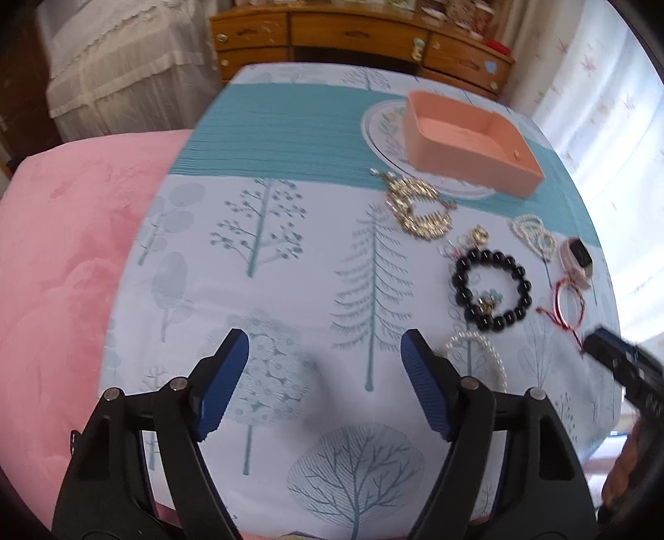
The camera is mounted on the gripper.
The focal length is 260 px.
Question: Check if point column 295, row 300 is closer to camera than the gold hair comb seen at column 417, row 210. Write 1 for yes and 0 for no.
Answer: 1

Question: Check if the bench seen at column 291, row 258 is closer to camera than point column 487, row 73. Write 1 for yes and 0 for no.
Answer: 1

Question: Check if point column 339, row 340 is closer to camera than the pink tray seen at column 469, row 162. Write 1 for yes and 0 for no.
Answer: 1

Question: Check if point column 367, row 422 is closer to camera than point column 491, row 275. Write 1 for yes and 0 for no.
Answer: 1

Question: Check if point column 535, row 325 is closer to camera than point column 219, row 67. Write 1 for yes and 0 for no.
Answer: 1

